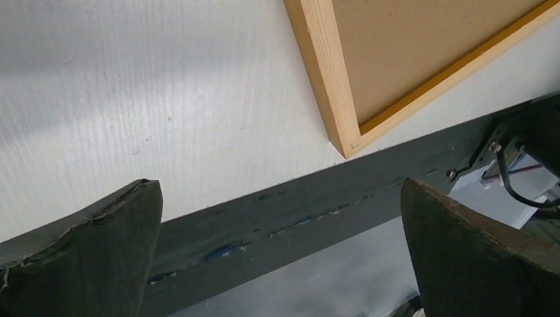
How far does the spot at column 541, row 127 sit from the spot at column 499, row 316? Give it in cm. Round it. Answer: Best guess: 46 cm.
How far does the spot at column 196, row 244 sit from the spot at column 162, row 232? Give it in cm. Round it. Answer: Best guess: 4 cm.
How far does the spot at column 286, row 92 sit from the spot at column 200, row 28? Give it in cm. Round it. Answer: Best guess: 7 cm.
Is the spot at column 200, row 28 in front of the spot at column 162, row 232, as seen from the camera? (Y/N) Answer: Y
